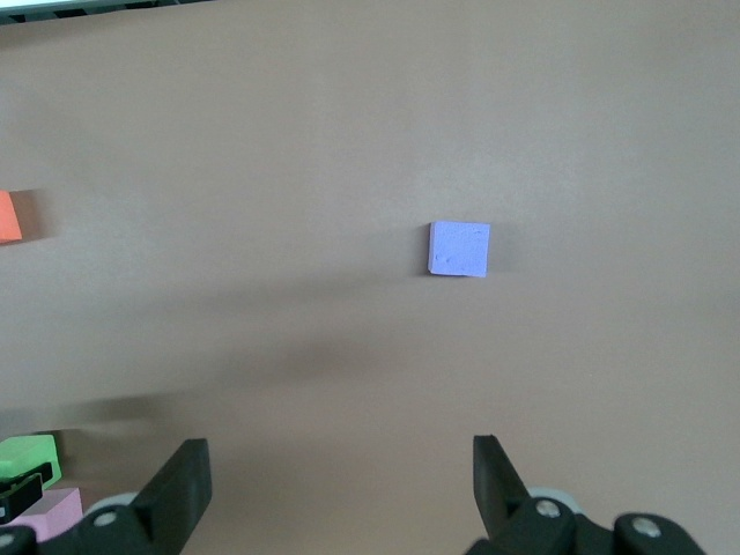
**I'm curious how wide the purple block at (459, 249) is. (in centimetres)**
Something like 6.4 centimetres.

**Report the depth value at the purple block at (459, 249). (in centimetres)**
The purple block at (459, 249) sits about 49.2 centimetres away.

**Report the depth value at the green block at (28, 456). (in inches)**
Looks like 21.2 inches.

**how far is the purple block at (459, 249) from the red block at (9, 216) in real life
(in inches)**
About 21.8 inches apart.

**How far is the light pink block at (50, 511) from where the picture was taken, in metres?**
Approximately 0.500 metres.

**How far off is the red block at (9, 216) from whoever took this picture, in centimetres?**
55.3 centimetres.

